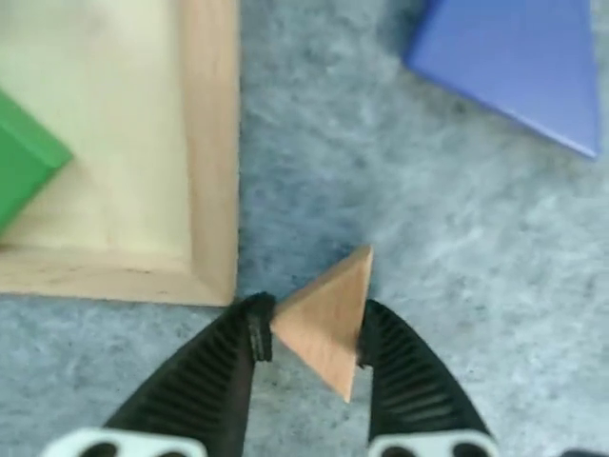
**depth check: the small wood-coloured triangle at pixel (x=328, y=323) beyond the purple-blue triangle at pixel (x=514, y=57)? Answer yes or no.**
yes

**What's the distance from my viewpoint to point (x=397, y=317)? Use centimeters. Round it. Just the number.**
11

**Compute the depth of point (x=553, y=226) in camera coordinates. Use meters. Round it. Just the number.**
0.11

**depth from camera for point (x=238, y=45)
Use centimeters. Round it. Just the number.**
9

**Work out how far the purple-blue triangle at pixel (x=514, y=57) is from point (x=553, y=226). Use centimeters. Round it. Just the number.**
5

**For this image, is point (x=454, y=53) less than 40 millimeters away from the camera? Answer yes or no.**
no

